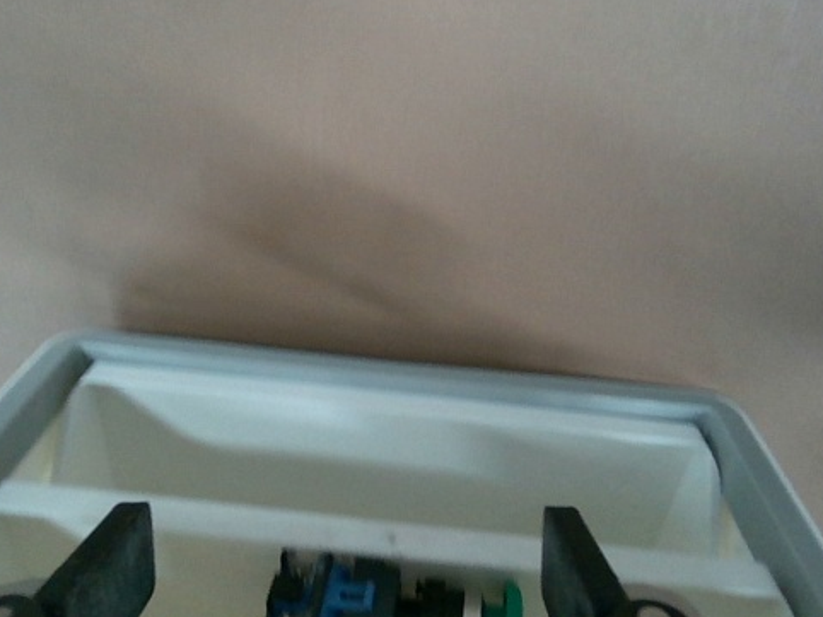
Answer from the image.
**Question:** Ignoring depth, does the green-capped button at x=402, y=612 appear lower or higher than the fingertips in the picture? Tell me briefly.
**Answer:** The green-capped button at x=402, y=612 is lower in the picture.

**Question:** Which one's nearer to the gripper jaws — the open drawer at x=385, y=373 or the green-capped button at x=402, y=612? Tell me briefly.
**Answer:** the green-capped button

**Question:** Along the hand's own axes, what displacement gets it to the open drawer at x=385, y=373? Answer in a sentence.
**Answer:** It's 0.3 inches right, 0.8 inches up and 4.2 inches forward.

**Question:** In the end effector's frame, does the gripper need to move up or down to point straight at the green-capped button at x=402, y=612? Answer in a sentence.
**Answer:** It's down.

